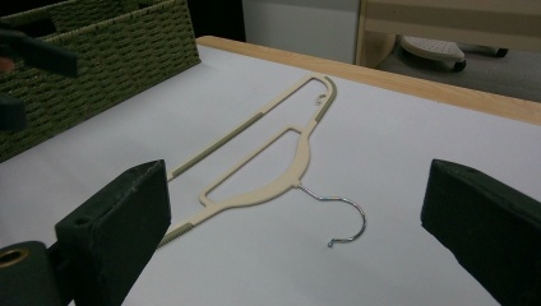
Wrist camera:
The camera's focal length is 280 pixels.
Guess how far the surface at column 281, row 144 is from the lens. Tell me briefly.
The depth is 33.9 cm.

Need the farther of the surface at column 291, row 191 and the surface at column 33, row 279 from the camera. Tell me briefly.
Probably the surface at column 291, row 191.

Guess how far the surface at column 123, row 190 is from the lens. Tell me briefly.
About 6.8 cm.

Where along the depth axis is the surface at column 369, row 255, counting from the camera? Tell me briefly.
Maybe 22.3 cm.

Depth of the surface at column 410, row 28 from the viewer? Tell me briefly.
Estimated at 129.2 cm.

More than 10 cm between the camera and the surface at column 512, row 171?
yep

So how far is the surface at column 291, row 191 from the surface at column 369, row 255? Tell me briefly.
Roughly 9.3 cm in a straight line.

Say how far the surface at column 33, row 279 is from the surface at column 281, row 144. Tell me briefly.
29.8 cm or so.

